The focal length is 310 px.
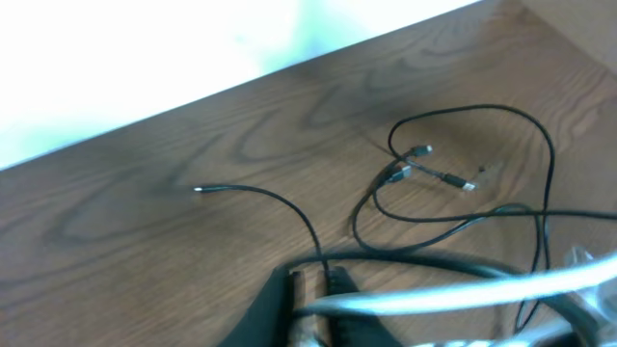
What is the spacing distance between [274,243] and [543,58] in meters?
0.691

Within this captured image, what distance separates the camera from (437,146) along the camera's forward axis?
1.537ft

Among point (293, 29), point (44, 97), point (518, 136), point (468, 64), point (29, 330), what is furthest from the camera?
point (468, 64)

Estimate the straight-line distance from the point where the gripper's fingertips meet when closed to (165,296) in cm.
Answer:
26.3

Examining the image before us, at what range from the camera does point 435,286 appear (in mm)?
359

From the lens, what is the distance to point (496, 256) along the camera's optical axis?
395 mm

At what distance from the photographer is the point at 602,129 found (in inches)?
22.38

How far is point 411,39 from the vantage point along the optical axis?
594 mm

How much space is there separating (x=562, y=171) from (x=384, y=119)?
0.302 metres

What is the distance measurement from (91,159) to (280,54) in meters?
0.280

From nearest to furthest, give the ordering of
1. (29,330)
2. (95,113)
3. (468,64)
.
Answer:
(29,330) → (95,113) → (468,64)

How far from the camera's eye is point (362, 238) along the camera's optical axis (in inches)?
14.63

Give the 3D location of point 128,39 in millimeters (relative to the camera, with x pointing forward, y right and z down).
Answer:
(306, -180, -133)

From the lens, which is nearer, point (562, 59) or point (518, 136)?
point (518, 136)

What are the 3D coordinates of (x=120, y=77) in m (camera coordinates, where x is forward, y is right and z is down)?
(0.333, -0.204, -0.103)

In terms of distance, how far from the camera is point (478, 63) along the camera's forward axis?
59.7 centimetres

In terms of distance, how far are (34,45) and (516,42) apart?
0.802m

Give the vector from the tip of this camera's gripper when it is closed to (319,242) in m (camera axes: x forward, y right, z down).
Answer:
(0.263, 0.011, 0.045)

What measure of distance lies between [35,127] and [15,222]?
9.7cm

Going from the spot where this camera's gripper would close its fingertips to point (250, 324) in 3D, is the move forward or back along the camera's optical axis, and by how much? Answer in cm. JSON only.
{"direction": "back", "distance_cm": 3.4}

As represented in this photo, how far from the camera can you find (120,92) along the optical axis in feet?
1.137

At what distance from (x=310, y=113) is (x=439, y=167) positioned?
0.200m

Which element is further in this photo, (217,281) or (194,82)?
(194,82)

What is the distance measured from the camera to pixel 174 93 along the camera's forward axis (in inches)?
15.54

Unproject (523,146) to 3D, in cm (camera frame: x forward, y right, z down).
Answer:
(50.5, 34.5, -4.4)

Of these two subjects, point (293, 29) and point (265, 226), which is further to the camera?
point (293, 29)

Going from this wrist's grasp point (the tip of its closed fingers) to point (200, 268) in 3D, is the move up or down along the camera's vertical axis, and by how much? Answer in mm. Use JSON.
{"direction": "down", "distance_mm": 63}
